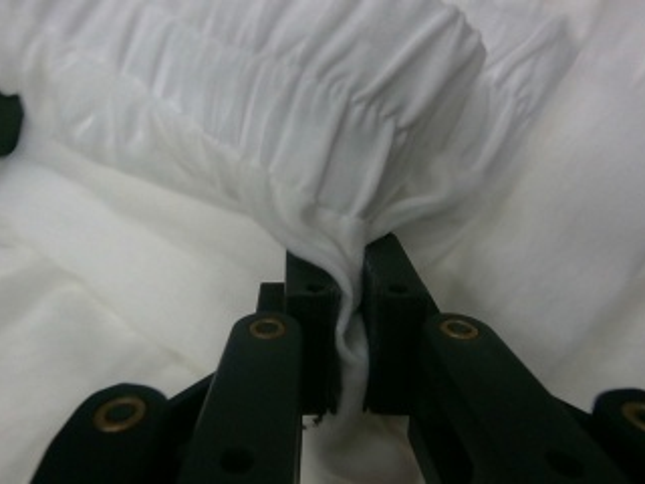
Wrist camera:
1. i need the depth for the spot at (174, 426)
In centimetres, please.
6.0 centimetres
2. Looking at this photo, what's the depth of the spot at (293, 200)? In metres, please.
0.105 metres
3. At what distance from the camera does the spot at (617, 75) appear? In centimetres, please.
15.9 centimetres
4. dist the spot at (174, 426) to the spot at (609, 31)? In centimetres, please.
18.9 centimetres
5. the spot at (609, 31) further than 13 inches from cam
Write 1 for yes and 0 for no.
0
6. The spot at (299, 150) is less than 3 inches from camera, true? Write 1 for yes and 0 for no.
0
